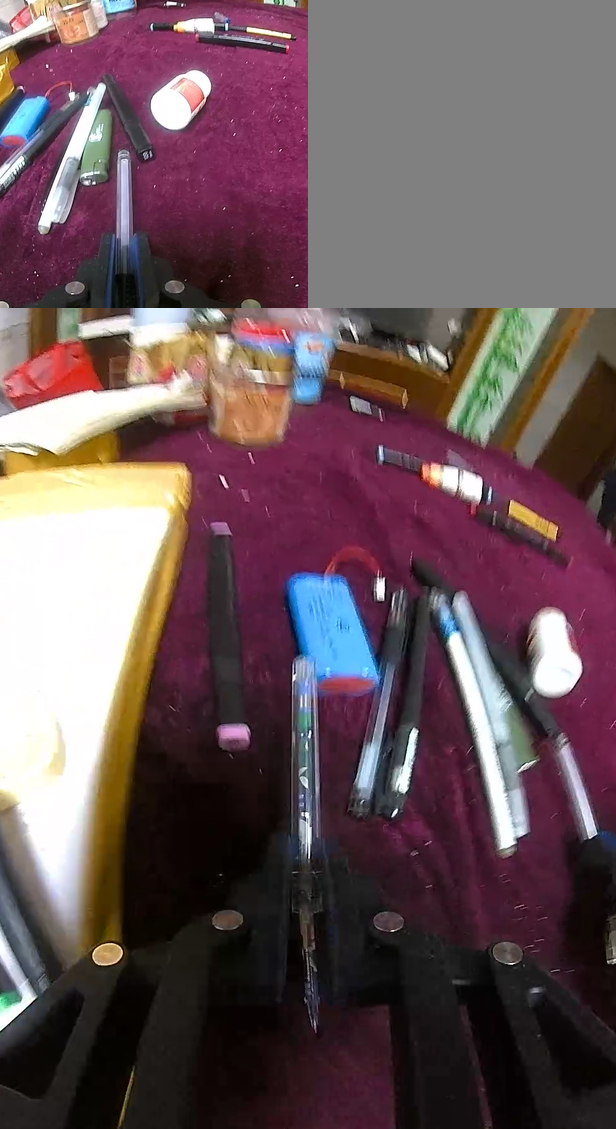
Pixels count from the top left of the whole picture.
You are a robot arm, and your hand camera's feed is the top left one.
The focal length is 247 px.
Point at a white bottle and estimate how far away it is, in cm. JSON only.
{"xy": [181, 99], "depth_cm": 17.6}
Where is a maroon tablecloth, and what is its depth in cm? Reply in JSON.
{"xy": [285, 166], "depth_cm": 14.9}
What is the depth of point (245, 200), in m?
0.139
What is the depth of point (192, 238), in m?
0.132
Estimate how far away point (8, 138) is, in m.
0.223
